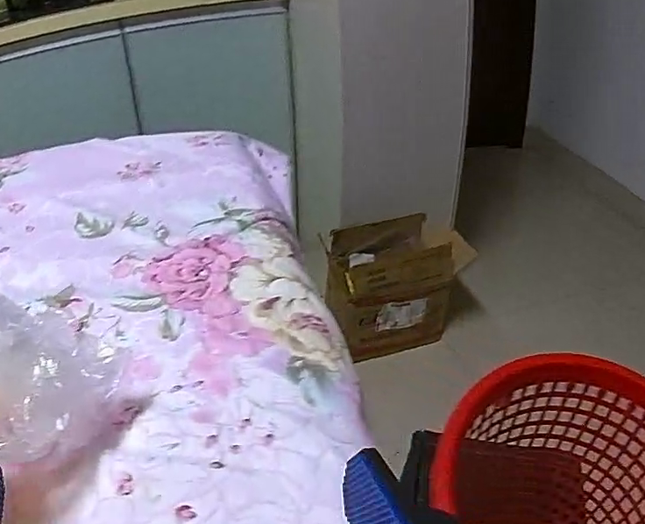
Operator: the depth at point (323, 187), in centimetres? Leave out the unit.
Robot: 126.9
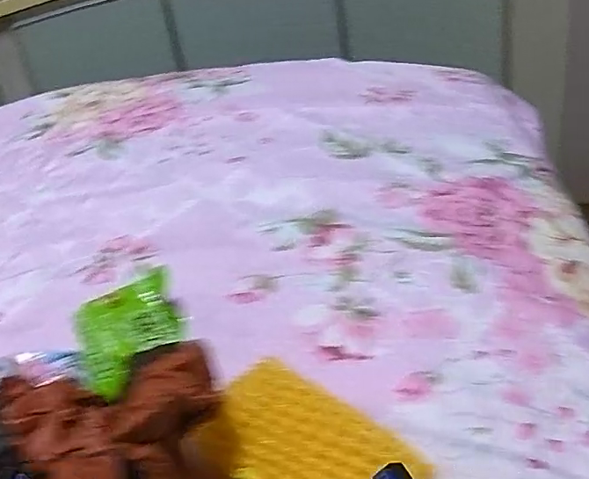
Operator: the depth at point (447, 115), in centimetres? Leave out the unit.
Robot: 40.2
